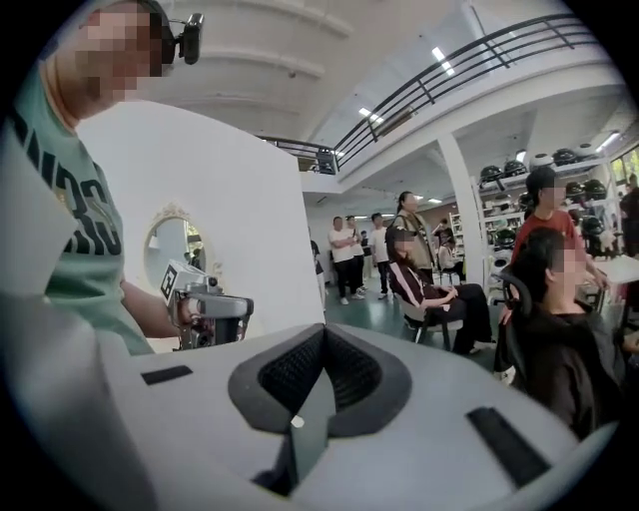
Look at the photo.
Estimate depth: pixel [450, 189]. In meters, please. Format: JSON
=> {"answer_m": 4.053}
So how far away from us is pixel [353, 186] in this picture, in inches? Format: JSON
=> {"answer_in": 126.1}
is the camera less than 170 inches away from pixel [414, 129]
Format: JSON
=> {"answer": true}
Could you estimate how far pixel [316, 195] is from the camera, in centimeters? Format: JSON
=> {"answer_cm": 354.7}
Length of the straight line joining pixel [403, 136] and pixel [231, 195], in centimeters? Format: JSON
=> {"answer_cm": 255.9}
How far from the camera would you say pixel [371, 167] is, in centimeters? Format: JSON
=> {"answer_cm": 262.8}
